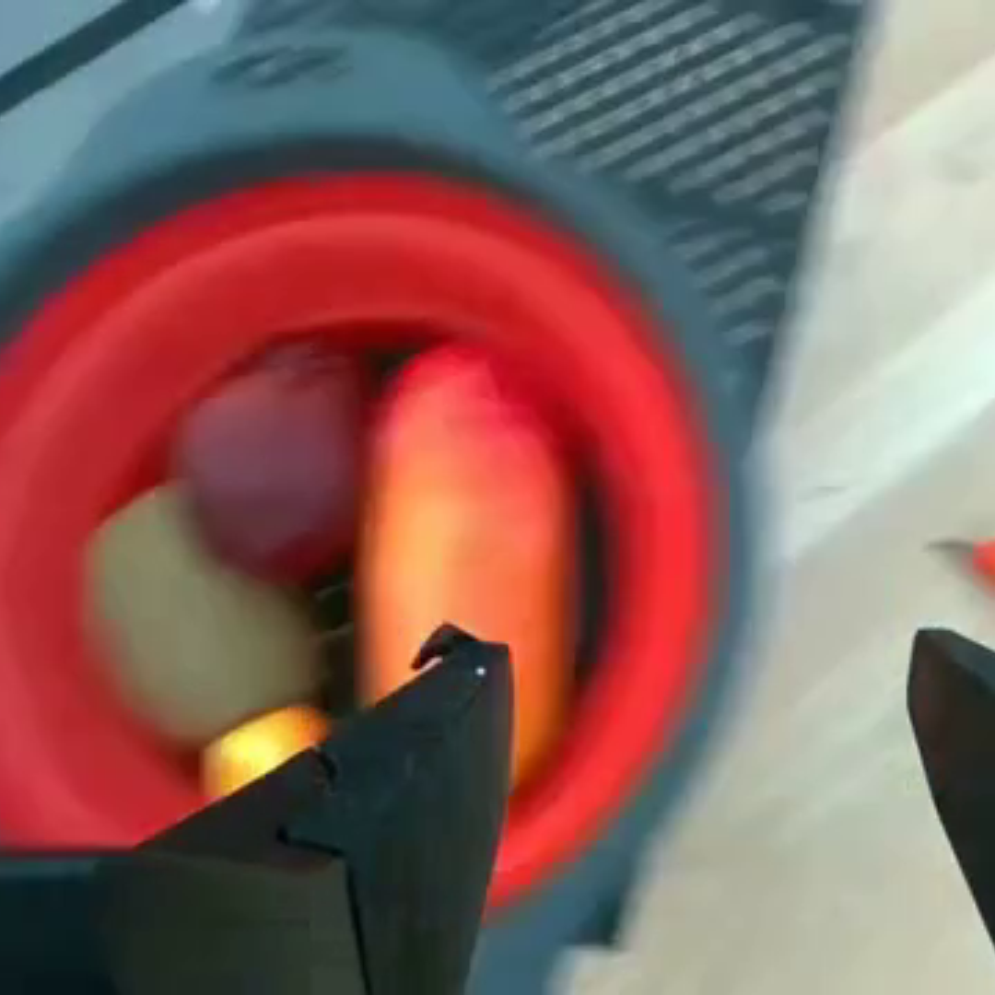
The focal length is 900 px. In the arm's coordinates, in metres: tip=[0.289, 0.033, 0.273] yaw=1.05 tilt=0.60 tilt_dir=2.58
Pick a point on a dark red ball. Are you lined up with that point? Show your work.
Dark red ball: at (266, 454)
Where the gripper would land if it went straight down: (665, 694)
Gap right in the image ≈ -0.087 m
Gap up in the image ≈ 0.051 m
Image right, in the arm's axes = (cos(yaw), sin(yaw)) = (cos(1.05), sin(1.05)) = (0.498, 0.867)
Image up, in the arm's axes = (-sin(yaw), cos(yaw)) = (-0.867, 0.498)
Move = gap right × image right + gap up × image up = -0.087 × (0.498, 0.867) + 0.051 × (-0.867, 0.498) = (-0.088, -0.050) m
Goal = tip + move = (0.289, 0.033) + (-0.088, -0.050) = (0.201, -0.017) m
Distance to move = √((-0.088)² + (-0.050)²) = 0.101 m
Lined up (within 0.02 m)? 0.101 ≥ 0.02, so no
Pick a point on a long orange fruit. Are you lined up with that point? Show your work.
Long orange fruit: at (460, 540)
Where the gripper would land if it went straight down: (665, 694)
Gap right in the image ≈ -0.046 m
Gap up in the image ≈ 0.036 m
Image right, in the arm's axes = (cos(yaw), sin(yaw)) = (cos(1.05), sin(1.05)) = (0.498, 0.867)
Image up, in the arm's axes = (-sin(yaw), cos(yaw)) = (-0.867, 0.498)
Move = gap right × image right + gap up × image up = -0.046 × (0.498, 0.867) + 0.036 × (-0.867, 0.498) = (-0.054, -0.022) m
Goal = tip + move = (0.289, 0.033) + (-0.054, -0.022) = (0.235, 0.011) m
Distance to move = √((-0.054)² + (-0.022)²) = 0.058 m
Lined up (within 0.02 m)? 0.058 ≥ 0.02, so no
